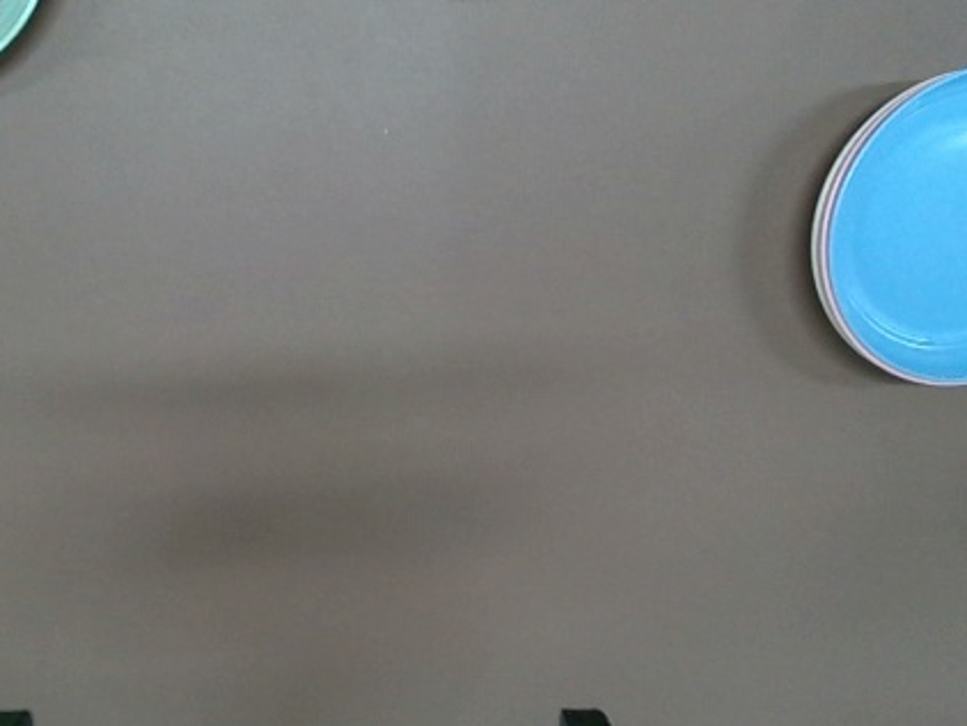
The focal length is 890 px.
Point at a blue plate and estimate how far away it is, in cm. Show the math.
Location: (956, 211)
Edges: (953, 74), (953, 383)
Size in pixels = 383 - 74 = 309 px
Actual size ≈ 19.7 cm
Depth = focal length * actual size / size in pixels = 890 * 19.7 / 309 = 56.7 cm
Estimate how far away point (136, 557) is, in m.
0.614
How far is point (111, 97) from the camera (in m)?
0.541
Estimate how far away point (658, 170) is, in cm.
56.6
